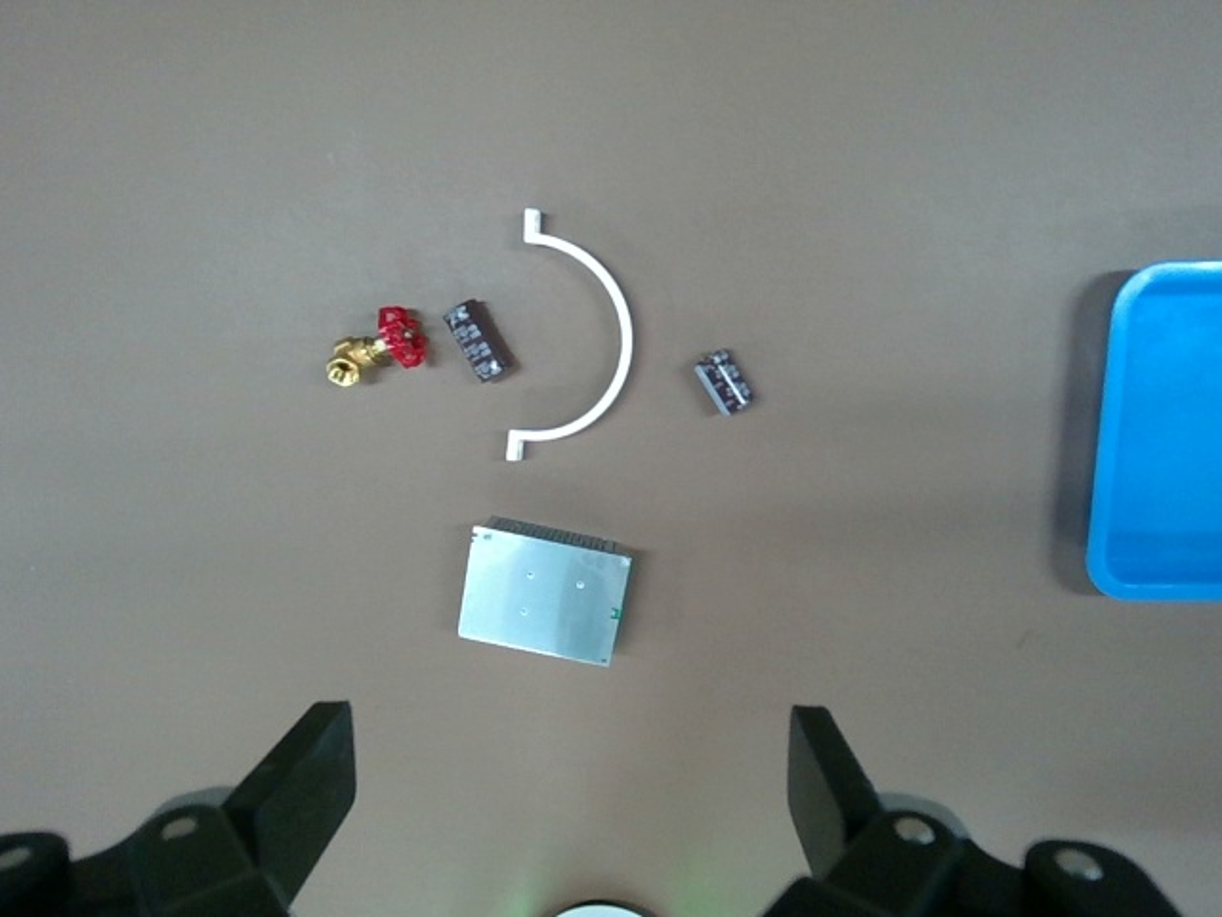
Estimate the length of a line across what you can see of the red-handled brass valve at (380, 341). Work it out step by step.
Real span ≈ 7.3 cm
Edge pixels: (333, 356), (421, 330)
Span in the image = √((421 - 333)² + (356 - 330)²) = 92 px
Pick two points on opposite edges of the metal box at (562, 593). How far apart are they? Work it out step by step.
Real span ≈ 13.2 cm
Edge pixels: (465, 574), (623, 606)
Span in the image = √((623 - 465)² + (606 - 574)²) = 161 px
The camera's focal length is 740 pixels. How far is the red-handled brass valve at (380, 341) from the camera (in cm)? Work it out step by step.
Distance from the camera = focal length · real span / span in the image = 740 · 7.3 / 92 = 58.7 cm
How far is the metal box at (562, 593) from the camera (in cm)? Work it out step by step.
Distance from the camera = focal length · real span / span in the image = 740 · 13.2 / 161 = 60.7 cm
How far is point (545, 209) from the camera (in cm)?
58.6
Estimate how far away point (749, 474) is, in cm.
61.8
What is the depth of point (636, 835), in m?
0.69
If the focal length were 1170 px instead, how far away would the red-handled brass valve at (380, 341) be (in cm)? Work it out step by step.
Distance from the camera = focal length · real span / span in the image = 1170 · 7.3 / 92 = 92.8 cm
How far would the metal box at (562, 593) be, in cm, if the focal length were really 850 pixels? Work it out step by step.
Distance from the camera = focal length · real span / span in the image = 850 · 13.2 / 161 = 69.7 cm
